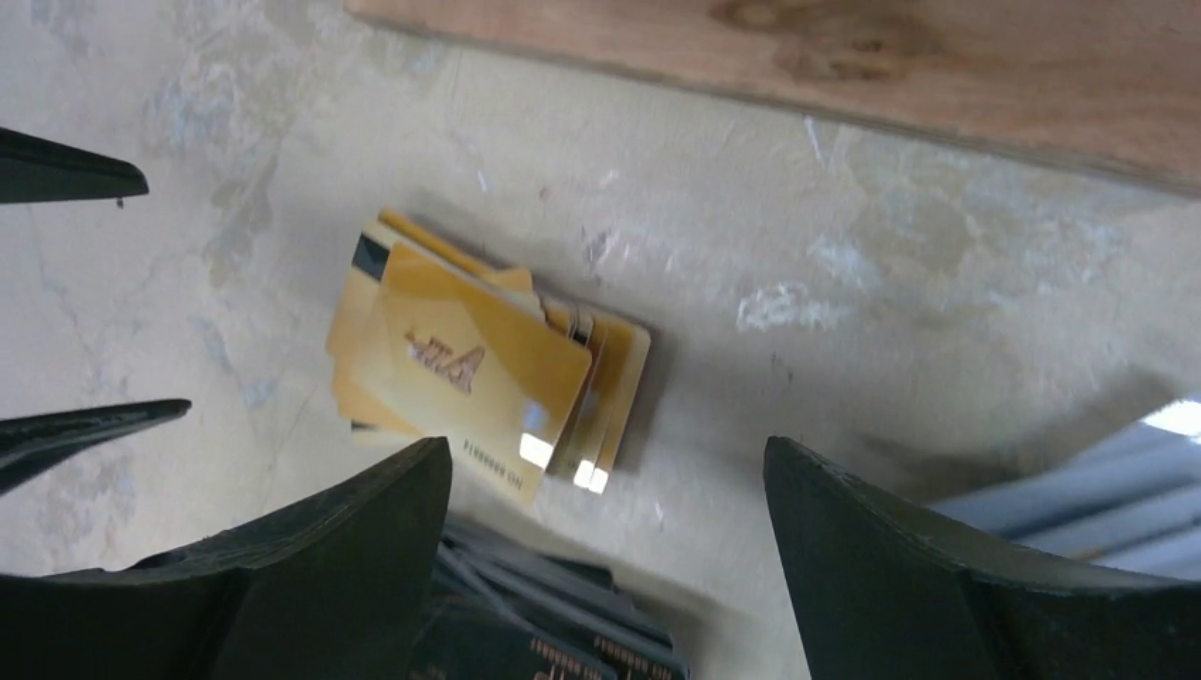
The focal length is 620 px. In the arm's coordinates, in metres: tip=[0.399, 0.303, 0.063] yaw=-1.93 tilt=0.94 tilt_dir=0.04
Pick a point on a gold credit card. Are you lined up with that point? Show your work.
Gold credit card: at (460, 361)
Going straight down, the gripper lands at: (680, 435)
Offset right in the image ≈ -0.065 m
Offset up in the image ≈ 0.024 m
Image right, in the arm's axes = (cos(yaw), sin(yaw)) = (cos(-1.93), sin(-1.93)) = (-0.352, -0.936)
Image up, in the arm's axes = (-sin(yaw), cos(yaw)) = (0.936, -0.352)
Move = offset right × image right + offset up × image up = -0.065 × (-0.352, -0.936) + 0.024 × (0.936, -0.352) = (0.045, 0.052) m
New position = tip + move = (0.399, 0.303) + (0.045, 0.052) = (0.444, 0.355) m
Length of the move = √(0.045² + 0.052²) = 0.069 m
Lined up (within 0.02 m)? 0.069 ≥ 0.02, so no
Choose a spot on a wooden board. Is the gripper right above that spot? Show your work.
Wooden board: at (1052, 81)
Going straight down, the gripper lands at: (680, 435)
Offset right in the image ≈ 0.096 m
Offset up in the image ≈ 0.086 m
Image right, in the arm's axes = (cos(yaw), sin(yaw)) = (cos(-1.93), sin(-1.93)) = (-0.352, -0.936)
Image up, in the arm's axes = (-sin(yaw), cos(yaw)) = (0.936, -0.352)
Move = offset right × image right + offset up × image up = 0.096 × (-0.352, -0.936) + 0.086 × (0.936, -0.352) = (0.047, -0.120) m
New position = tip + move = (0.399, 0.303) + (0.047, -0.120) = (0.446, 0.183) m
Length of the move = √(0.047² + (-0.120)²) = 0.129 m
Lined up (within 0.02 m)? 0.129 ≥ 0.02, so no
